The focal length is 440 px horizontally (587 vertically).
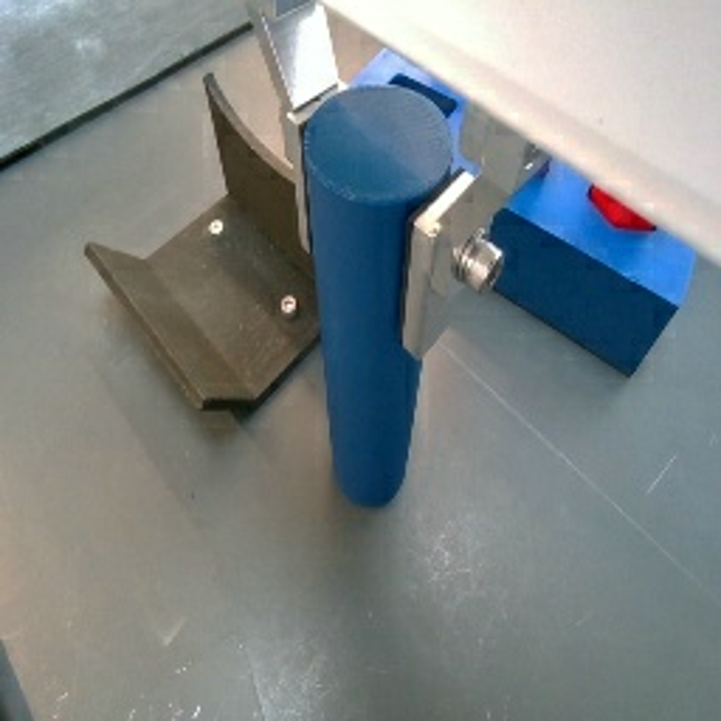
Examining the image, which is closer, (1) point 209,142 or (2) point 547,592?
(2) point 547,592

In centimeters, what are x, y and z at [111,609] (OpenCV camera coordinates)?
(-11.4, 8.9, 20.6)

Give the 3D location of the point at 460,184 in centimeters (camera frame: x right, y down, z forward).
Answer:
(2.6, -3.2, 10.6)

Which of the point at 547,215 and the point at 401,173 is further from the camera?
the point at 547,215

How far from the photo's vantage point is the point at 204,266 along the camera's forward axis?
293 millimetres

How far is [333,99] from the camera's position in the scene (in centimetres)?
12.4

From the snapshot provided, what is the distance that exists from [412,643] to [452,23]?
0.188m

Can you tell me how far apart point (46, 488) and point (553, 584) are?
0.263m

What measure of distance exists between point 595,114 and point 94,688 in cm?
24.0

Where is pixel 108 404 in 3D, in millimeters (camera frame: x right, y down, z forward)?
(-142, 19, 254)

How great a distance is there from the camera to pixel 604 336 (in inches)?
10.17

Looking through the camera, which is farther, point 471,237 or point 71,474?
point 71,474

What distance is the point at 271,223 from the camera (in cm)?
29.0

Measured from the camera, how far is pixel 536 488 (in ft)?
0.761

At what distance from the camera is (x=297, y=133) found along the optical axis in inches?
5.05

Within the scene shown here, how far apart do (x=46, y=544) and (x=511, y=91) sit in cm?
25.5

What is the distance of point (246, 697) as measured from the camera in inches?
7.52

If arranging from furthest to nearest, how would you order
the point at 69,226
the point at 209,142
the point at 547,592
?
the point at 209,142
the point at 69,226
the point at 547,592

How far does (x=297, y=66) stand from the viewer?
0.410 ft

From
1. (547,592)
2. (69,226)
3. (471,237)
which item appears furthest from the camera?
(69,226)

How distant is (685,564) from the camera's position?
21.5 centimetres

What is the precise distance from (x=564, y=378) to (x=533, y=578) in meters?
0.095

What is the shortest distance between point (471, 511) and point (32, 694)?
21.2 cm
